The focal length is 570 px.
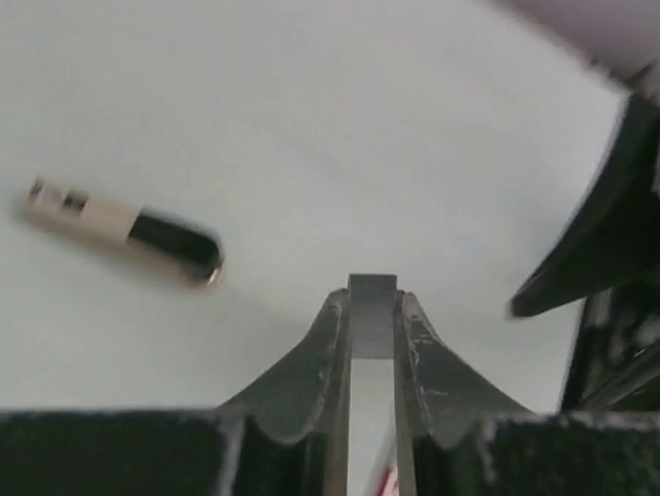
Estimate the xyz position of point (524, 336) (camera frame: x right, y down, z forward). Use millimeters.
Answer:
(188, 85, 543)

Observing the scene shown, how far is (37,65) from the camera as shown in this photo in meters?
0.494

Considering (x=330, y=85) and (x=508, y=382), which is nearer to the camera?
(x=508, y=382)

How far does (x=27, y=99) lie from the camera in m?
0.484

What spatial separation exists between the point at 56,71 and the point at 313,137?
8.87 inches

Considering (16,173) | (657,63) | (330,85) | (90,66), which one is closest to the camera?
(16,173)

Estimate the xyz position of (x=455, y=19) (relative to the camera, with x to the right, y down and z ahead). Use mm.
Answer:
(145, -264, 638)

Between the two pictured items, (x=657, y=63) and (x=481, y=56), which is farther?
(x=657, y=63)

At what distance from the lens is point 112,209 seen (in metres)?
0.441

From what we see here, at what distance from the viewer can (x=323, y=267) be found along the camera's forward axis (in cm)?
50.9

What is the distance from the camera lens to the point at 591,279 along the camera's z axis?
0.275 m

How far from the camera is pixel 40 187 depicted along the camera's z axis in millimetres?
459

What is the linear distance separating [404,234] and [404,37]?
227mm

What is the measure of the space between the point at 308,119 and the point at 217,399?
0.265 m

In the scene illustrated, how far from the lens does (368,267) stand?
20.46 inches

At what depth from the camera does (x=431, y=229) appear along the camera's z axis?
550mm

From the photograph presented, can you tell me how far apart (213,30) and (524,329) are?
0.415m

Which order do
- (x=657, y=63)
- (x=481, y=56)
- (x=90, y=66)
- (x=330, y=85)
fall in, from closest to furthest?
(x=90, y=66) → (x=330, y=85) → (x=481, y=56) → (x=657, y=63)

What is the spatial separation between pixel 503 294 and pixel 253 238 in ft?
0.809

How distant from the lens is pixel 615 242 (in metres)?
0.263

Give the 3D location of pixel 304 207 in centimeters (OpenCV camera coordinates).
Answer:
(-2.2, -3.7, 52.1)

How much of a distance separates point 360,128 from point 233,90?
0.125 meters

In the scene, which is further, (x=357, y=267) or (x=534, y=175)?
(x=534, y=175)
